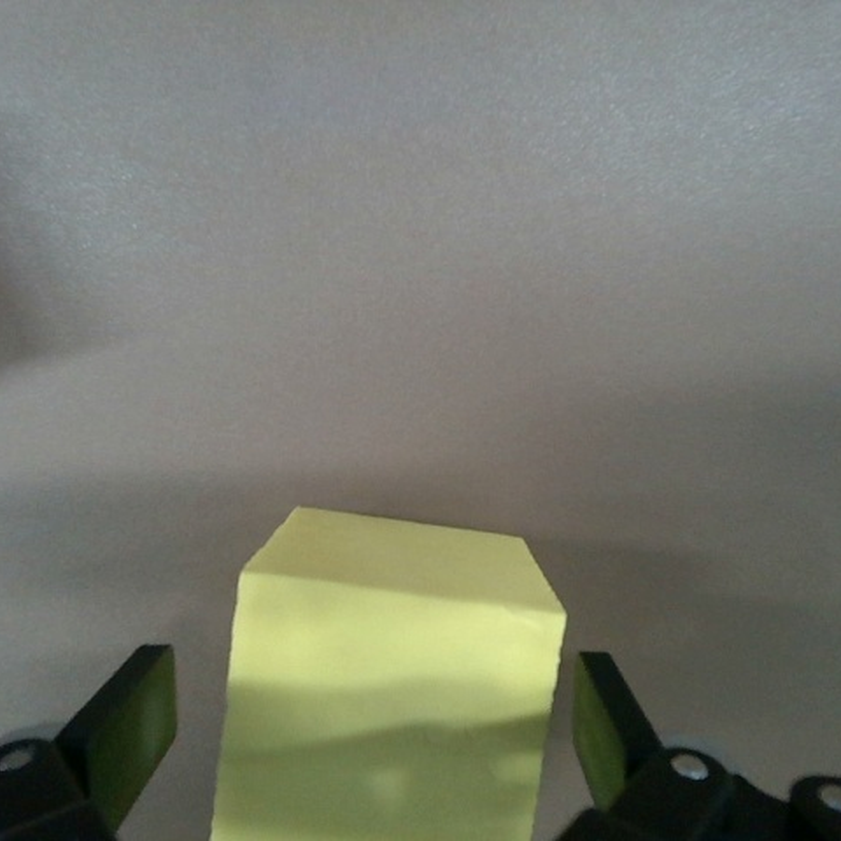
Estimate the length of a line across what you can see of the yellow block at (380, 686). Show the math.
Real size ≈ 5.8 cm
Endpoints: (230, 671), (549, 704)
Apparent size = √((549 − 230)² + (704 − 671)²) = 321 px
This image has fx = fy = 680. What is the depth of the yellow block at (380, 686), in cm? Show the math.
Depth = focal length × real size ÷ apparent size = 680 × 5.8 ÷ 321 = 12.3 cm
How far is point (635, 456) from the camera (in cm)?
18.0
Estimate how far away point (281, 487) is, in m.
0.183
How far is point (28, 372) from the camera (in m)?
0.178
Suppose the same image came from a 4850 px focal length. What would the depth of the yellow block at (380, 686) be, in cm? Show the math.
Depth = focal length × real size ÷ apparent size = 4850 × 5.8 ÷ 321 = 87.6 cm
